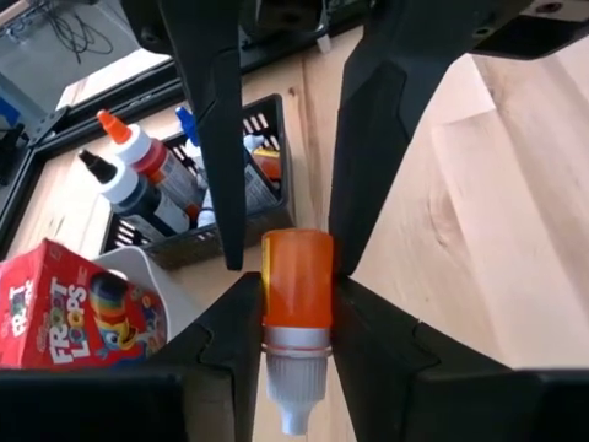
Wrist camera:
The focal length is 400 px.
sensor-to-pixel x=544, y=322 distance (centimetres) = 21.2
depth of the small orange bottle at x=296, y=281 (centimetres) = 9.8
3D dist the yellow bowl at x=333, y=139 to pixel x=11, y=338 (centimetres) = not in frame
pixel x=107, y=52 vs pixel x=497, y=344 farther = pixel x=107, y=52
